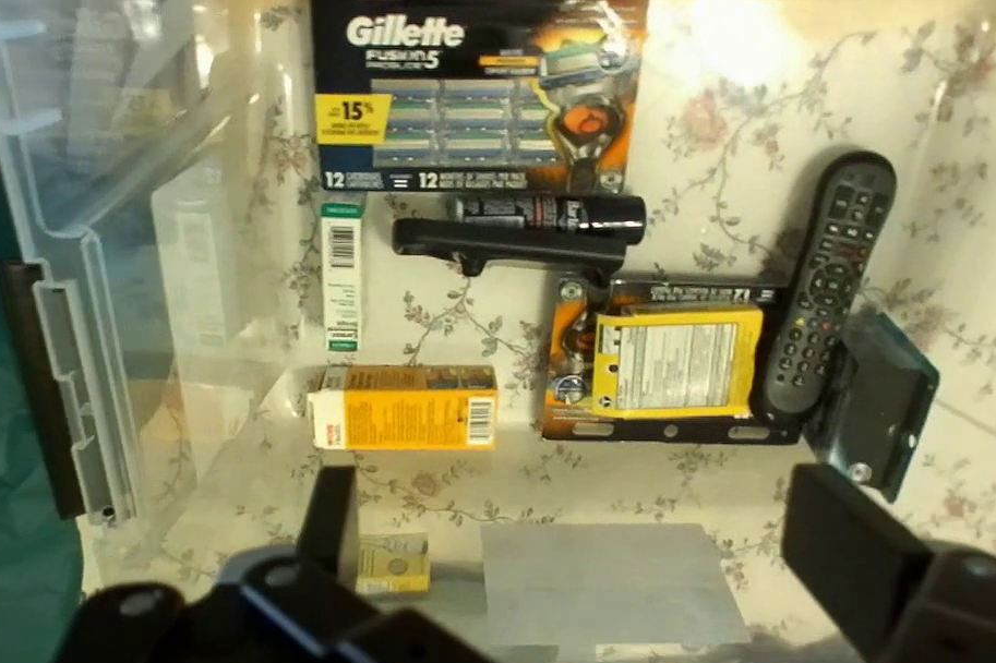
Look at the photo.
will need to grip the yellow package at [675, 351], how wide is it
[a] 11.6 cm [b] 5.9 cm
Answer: a
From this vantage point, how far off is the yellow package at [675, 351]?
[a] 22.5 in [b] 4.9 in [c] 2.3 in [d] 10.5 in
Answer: a
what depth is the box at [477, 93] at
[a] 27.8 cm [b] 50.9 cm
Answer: b
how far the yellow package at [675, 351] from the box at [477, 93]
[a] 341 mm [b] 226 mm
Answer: b
